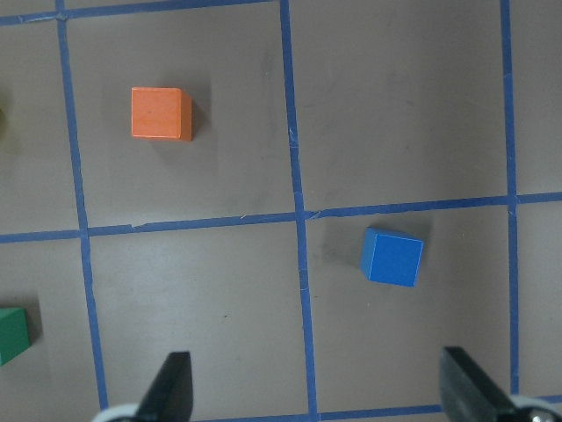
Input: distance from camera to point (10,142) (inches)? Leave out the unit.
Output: 17.9
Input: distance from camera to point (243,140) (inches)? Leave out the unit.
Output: 17.8
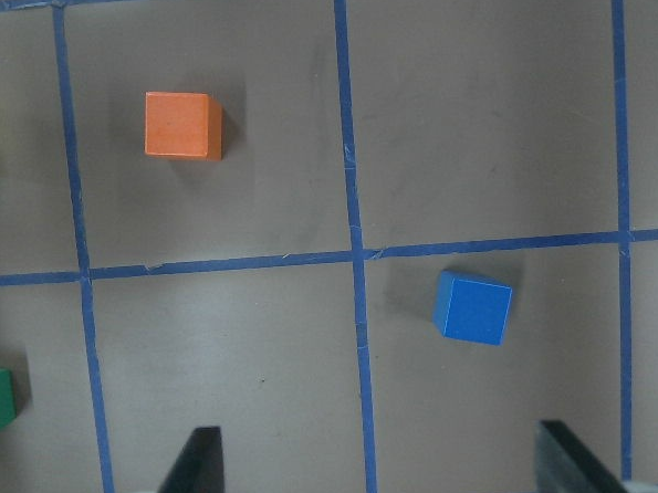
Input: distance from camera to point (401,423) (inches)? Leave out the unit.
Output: 18.5
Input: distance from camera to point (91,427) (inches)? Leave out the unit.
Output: 18.8
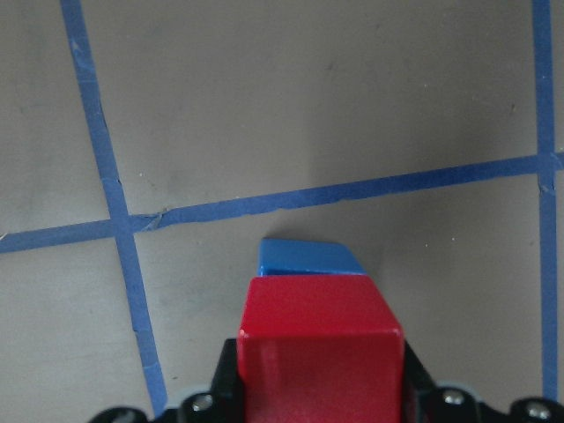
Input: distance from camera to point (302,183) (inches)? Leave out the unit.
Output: 8.8
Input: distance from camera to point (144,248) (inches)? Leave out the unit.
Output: 8.9
